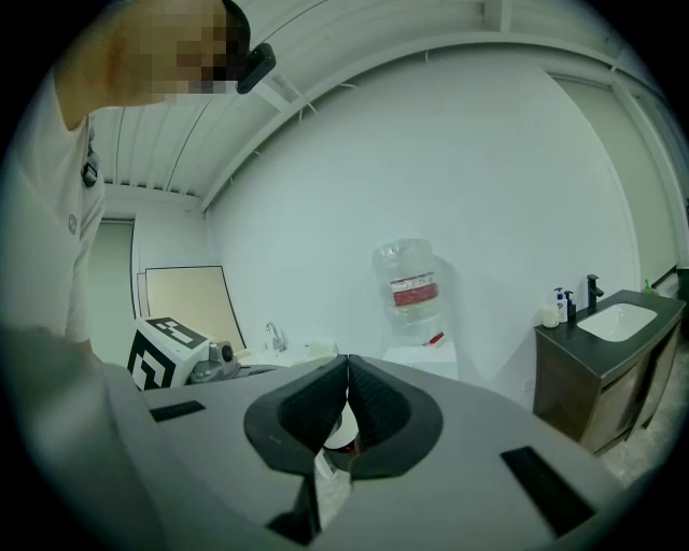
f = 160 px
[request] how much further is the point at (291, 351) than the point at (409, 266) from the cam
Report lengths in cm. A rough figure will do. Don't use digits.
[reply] Fifty-eight centimetres.
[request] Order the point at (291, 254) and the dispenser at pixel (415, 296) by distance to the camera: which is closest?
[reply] The dispenser at pixel (415, 296).
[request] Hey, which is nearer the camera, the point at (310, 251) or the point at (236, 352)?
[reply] The point at (310, 251).
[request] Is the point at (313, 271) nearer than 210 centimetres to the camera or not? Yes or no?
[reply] Yes.
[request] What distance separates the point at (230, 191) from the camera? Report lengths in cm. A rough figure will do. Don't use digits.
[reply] One hundred sixty-eight centimetres.
